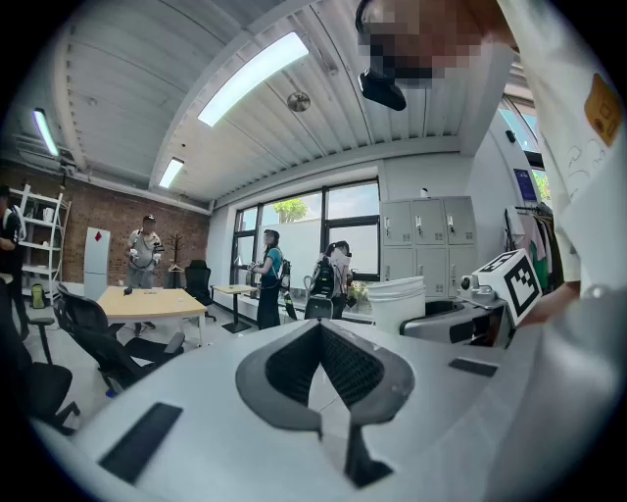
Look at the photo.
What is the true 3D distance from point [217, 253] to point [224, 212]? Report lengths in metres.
My estimate is 1.139 metres.
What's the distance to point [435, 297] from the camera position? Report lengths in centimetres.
Roughly 102.5 centimetres from the viewpoint.
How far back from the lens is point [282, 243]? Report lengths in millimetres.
2907 millimetres.
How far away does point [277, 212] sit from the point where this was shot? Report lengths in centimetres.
307.0 centimetres from the camera.
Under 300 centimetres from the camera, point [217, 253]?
nope
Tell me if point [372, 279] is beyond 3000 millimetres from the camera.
nope
